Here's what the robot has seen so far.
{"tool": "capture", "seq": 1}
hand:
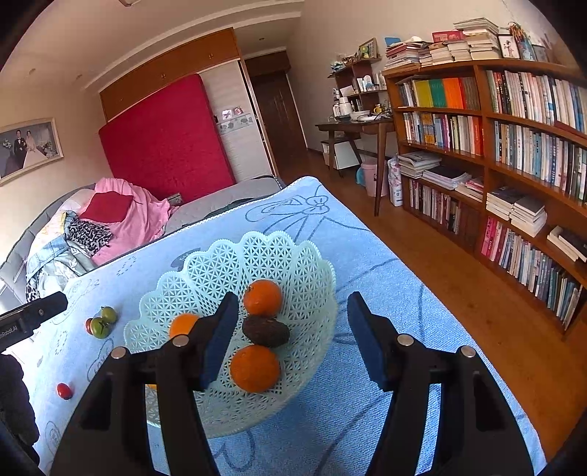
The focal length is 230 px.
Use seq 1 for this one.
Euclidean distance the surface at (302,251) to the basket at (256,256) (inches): 2.6
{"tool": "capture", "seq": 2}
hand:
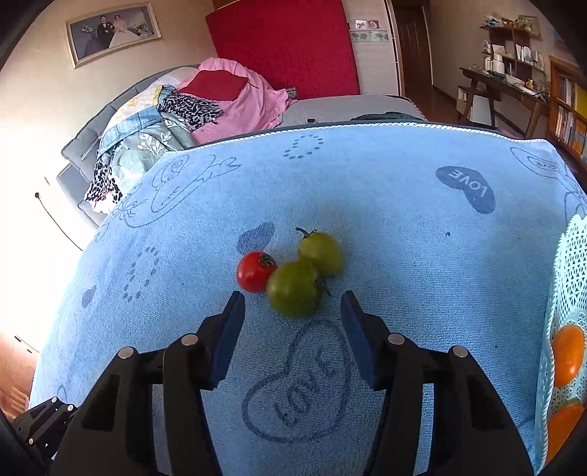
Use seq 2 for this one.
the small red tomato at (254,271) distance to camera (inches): 5.5
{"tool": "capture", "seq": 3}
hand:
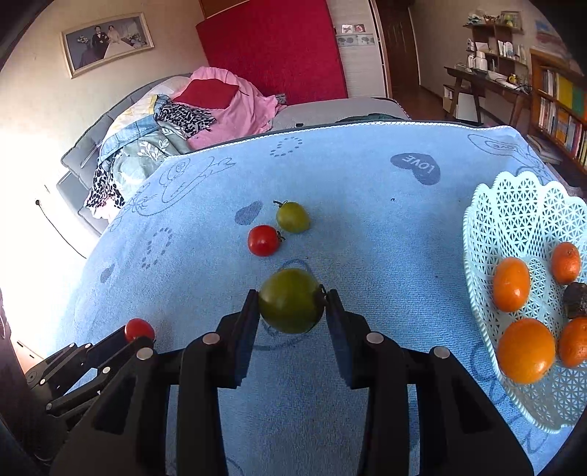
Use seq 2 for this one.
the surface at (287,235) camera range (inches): 7.2
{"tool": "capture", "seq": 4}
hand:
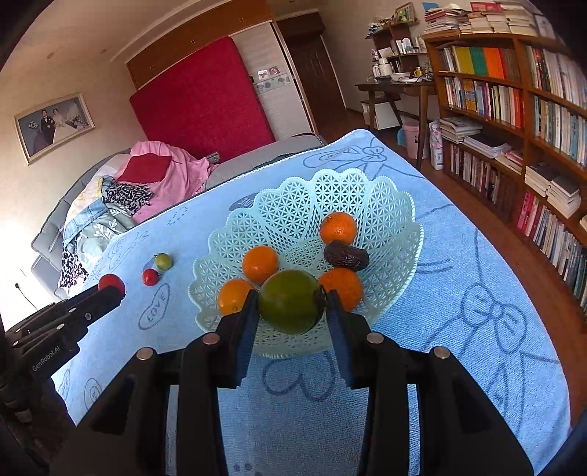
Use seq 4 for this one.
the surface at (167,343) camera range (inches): 8.6
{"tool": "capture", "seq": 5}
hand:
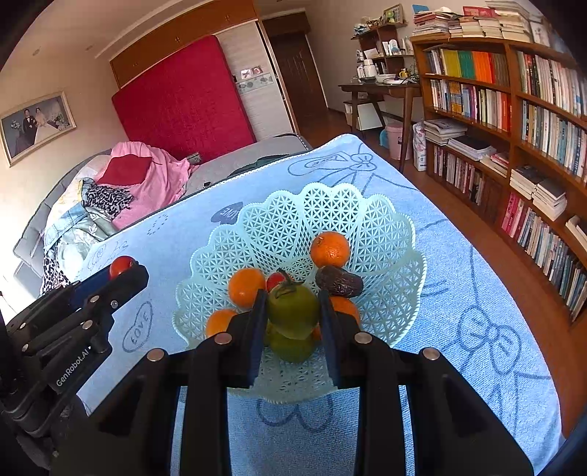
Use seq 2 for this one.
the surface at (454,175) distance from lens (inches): 7.2
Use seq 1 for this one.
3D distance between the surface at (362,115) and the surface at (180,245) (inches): 68.8
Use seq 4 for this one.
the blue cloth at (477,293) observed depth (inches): 5.5
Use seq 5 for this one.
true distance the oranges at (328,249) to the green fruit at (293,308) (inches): 4.2
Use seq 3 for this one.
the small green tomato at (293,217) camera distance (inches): 8.0
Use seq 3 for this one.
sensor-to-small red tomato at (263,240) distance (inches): 7.6
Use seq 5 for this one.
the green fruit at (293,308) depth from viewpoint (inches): 4.1
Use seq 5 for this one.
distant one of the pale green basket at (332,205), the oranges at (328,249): pale green basket
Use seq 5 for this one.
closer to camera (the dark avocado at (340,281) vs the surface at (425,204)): dark avocado at (340,281)
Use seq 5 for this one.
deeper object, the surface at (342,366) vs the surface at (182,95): surface at (182,95)
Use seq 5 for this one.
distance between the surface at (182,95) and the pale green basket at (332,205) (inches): 122.7
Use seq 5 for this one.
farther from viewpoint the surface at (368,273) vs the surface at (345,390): surface at (368,273)
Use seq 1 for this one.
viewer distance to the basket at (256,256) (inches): 9.9
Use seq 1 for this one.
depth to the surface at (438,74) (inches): 33.1
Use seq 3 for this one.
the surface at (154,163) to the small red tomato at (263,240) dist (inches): 34.2
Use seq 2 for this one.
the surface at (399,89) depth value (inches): 90.1
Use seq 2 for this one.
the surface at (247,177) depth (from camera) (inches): 10.1
